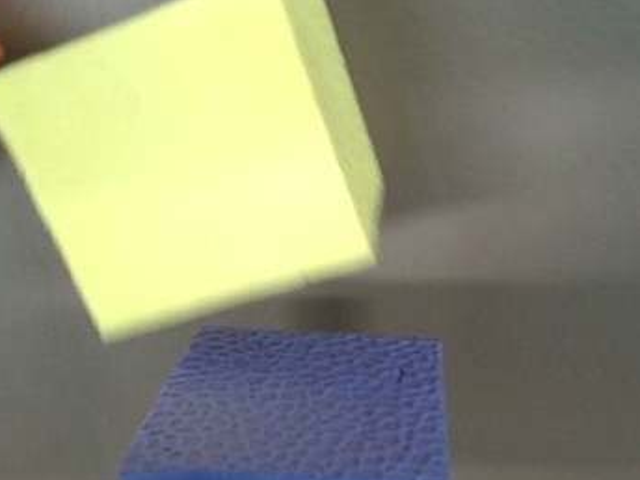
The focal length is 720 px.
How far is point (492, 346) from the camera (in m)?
0.22
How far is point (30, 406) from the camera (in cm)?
24.4
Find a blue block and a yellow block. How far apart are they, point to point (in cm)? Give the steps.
Blue block: at (287, 469), depth: about 12.1 cm
Yellow block: at (186, 142), depth: about 14.2 cm
Offset across the image: about 6.3 cm
Depth offset = 14.2 - 12.1 = 2.1 cm
Distance = sqrt(offset across the image^2 + depth offset^2) = sqrt(6.3^2 + 2.1^2) = 6.6 cm
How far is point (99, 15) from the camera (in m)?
0.19
